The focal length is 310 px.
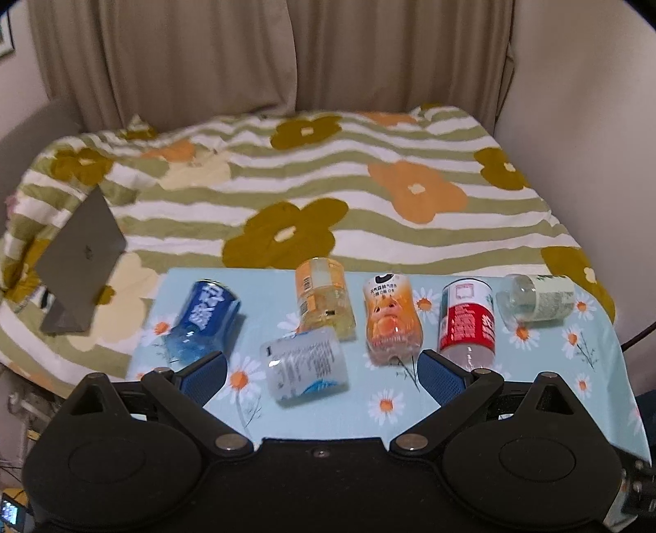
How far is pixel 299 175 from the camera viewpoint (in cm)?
85.2

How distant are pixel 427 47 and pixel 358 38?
12.82 inches

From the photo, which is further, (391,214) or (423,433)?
(391,214)

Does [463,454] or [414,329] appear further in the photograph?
[414,329]

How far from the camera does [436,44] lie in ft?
3.227

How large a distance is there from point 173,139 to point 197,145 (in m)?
0.207

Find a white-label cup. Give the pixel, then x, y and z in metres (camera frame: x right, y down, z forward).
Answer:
[306, 367], at (-0.015, 0.075, 0.270)

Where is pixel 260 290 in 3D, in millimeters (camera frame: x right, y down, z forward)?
(-80, 8, 390)

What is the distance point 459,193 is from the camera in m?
0.798

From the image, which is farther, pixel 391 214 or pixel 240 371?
pixel 391 214

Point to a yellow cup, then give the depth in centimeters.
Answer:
(322, 295), 31.6 centimeters

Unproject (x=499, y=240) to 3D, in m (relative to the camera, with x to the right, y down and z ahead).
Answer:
(0.427, -0.107, 0.646)

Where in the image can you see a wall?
(595, 164)

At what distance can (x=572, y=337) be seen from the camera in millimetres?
329

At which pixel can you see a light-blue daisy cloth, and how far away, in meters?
(386,410), 0.293 meters

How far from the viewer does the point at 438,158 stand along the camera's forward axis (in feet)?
3.006

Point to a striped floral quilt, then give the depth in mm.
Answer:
(328, 181), 785 mm

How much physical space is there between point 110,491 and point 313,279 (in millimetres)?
299

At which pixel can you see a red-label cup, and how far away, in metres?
(468,320), 0.290 metres

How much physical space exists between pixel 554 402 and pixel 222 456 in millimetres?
100

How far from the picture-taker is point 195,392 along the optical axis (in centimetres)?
10.9

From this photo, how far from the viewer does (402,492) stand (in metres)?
0.046

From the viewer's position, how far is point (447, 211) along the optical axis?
0.756 m
